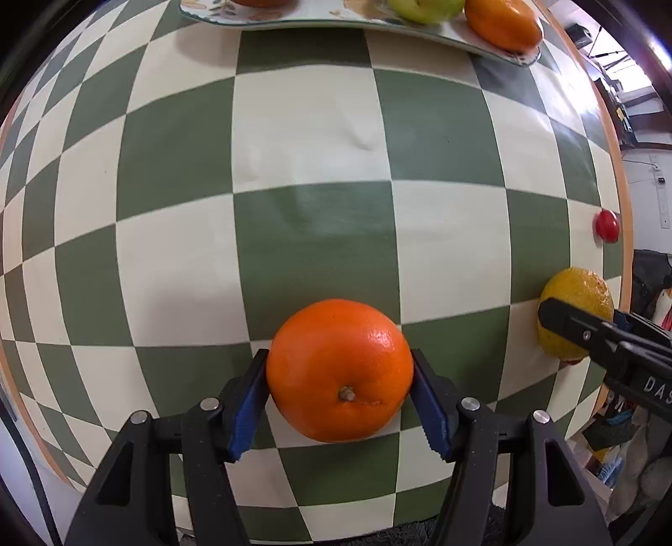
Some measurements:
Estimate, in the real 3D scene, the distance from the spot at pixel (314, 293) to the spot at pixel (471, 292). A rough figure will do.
Approximately 3 inches.
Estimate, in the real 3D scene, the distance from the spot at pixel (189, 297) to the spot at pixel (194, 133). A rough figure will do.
Approximately 3 inches.
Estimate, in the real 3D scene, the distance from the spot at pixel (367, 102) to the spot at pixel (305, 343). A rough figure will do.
Approximately 5 inches.
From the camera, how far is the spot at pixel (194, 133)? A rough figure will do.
Close to 4 inches.
